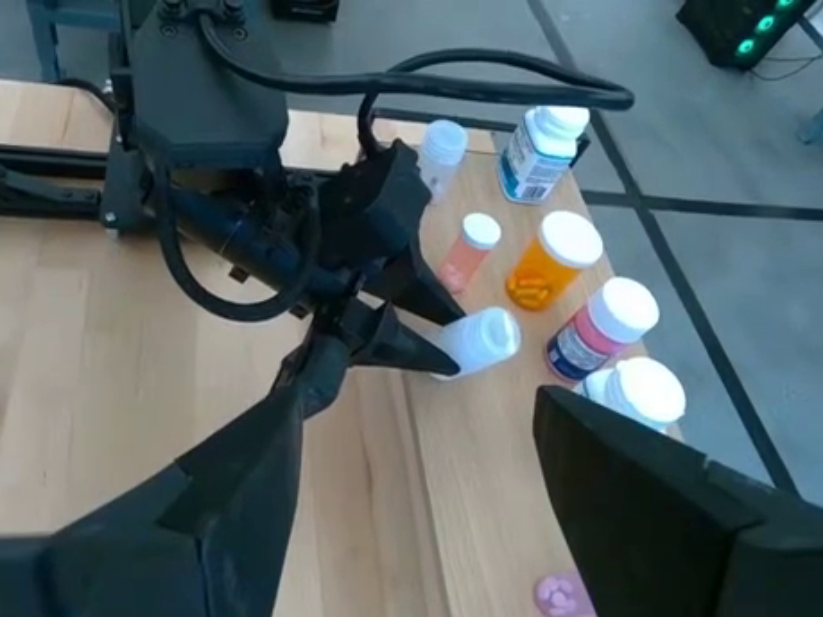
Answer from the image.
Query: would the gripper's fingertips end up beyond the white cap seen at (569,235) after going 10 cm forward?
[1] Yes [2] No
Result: [2] No
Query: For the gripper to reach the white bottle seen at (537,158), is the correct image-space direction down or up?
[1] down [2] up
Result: [2] up
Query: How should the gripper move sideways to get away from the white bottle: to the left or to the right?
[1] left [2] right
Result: [1] left
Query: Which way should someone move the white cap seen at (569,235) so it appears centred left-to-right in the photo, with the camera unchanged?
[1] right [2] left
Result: [2] left
